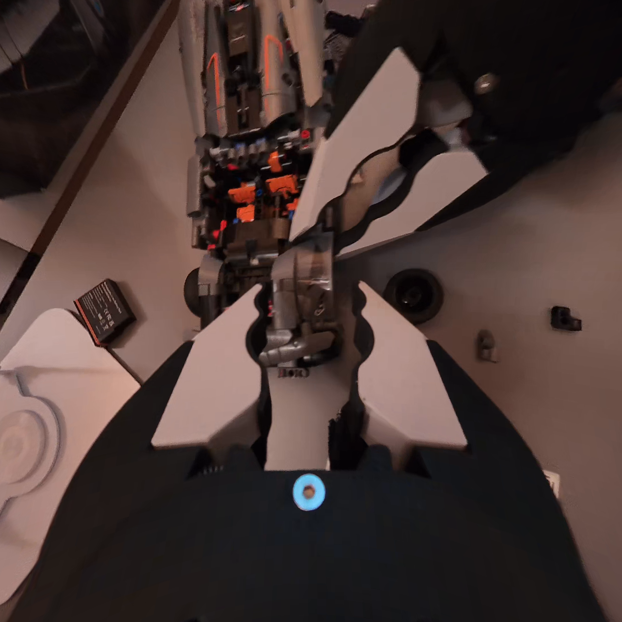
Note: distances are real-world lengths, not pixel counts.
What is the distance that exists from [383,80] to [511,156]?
2.59 inches

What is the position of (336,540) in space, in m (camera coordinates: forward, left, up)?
(0.043, -0.004, -0.038)

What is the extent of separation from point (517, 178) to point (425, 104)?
56mm

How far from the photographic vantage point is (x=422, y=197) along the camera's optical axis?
0.13 m

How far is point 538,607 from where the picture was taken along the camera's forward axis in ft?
0.12

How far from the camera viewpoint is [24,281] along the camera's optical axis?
0.29 metres

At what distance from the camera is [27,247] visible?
0.30 meters

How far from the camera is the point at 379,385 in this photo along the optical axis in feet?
0.25

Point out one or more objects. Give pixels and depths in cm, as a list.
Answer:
- grey lego car (249,188): 20.2 cm
- loose black wheel (412,296): 20.4 cm
- black battery pack (104,311): 24.8 cm
- white tray (33,420): 23.9 cm

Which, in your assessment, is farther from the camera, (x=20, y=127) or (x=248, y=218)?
(x=20, y=127)

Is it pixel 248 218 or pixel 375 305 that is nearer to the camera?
pixel 375 305

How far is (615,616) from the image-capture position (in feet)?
0.51

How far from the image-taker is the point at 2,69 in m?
0.24

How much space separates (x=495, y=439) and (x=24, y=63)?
0.46m

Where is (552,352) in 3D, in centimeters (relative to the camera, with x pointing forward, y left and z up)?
(18.8, -17.4, -3.0)

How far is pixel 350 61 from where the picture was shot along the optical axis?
102 millimetres

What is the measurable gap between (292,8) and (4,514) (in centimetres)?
47.0

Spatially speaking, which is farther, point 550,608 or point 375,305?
point 375,305
